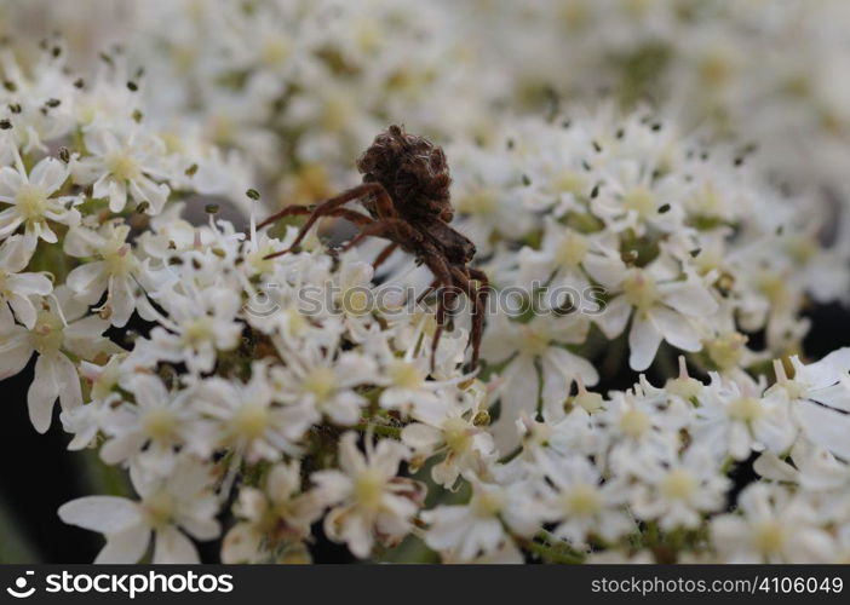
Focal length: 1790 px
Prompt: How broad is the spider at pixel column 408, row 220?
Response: 0.012 meters

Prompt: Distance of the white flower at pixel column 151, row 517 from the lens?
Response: 0.084 meters

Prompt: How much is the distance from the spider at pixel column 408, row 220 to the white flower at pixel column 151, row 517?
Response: 0.025 meters

